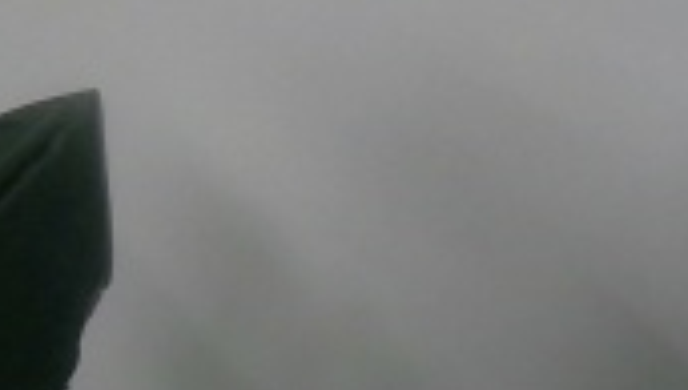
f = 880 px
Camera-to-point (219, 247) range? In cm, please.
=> 14
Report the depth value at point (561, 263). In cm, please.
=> 13
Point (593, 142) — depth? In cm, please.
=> 14
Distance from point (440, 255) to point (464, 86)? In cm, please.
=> 3
